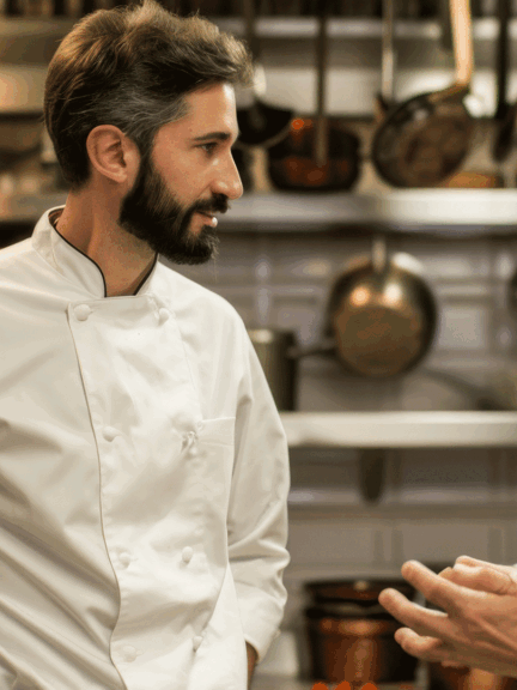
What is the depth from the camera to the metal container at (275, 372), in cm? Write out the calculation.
Edges: (261, 328), (293, 409)
Physical size across the line of sight ≈ 22.8 cm
Size in the image = √((293 − 261)² + (409 − 328)²) = 87 px
Focal length ≈ 950 px
Depth = focal length × physical size / size in the image = 950 × 22.8 / 87 = 249.0 cm
